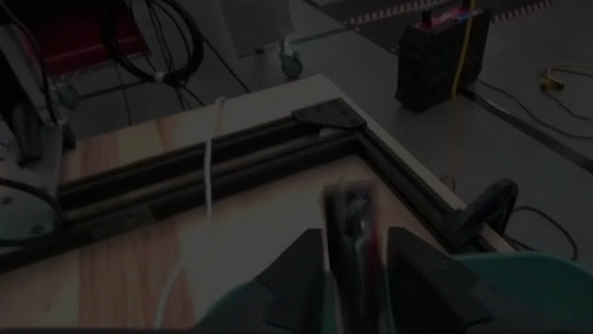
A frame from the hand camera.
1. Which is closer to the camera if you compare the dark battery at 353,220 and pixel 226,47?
The dark battery at 353,220.
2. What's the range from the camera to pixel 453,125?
194.3 centimeters.
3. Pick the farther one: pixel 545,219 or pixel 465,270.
Pixel 545,219.
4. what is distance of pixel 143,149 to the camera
45.9 centimeters.
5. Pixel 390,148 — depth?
39.4 centimeters.
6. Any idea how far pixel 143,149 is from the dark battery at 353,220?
40.6 centimeters.
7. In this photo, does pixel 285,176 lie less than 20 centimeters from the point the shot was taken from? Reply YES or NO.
NO.
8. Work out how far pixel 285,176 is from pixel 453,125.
173.6 centimeters.
